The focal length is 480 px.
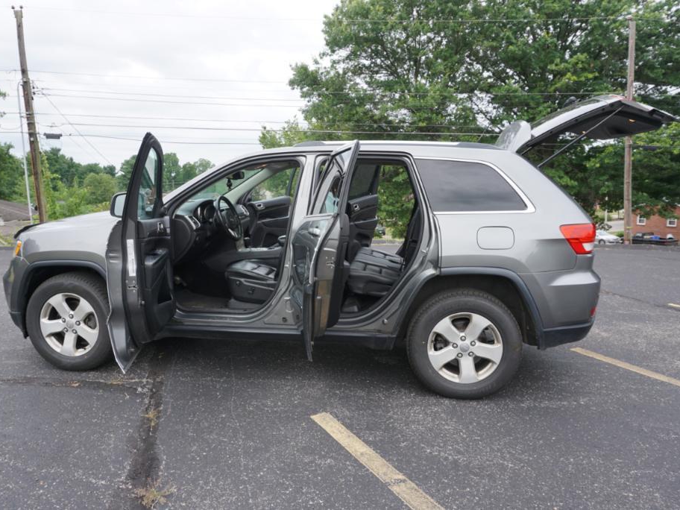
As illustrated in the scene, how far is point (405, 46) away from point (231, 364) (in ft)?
81.9

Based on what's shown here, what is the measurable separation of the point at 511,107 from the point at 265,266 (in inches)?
930

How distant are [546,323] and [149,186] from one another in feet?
9.62

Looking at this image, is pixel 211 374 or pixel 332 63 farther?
pixel 332 63

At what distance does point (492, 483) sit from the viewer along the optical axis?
2411 mm

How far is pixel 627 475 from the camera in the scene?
2507mm

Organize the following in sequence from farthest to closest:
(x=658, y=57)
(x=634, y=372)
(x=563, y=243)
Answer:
(x=658, y=57), (x=634, y=372), (x=563, y=243)

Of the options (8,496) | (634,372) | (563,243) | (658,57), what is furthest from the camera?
(658,57)

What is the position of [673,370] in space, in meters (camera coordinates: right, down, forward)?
(2.77, 0.96, 4.05)

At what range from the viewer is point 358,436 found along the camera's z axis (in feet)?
9.30

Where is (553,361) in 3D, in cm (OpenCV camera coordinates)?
(187, 93, 424)

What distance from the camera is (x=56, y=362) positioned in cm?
362

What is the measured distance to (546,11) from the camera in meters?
23.5

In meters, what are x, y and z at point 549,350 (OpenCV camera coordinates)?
(1.97, 0.90, 4.56)

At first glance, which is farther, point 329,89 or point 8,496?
point 329,89

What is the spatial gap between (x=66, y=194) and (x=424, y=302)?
41137 mm

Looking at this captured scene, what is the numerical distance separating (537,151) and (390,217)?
756 cm

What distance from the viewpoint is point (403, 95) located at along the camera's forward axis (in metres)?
24.1

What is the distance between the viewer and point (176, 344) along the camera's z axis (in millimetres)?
4374

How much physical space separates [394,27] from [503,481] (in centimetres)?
2570

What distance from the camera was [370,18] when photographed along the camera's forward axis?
24591mm

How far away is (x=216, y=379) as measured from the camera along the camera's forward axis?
361 centimetres

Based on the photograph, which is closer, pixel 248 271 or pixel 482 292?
pixel 482 292
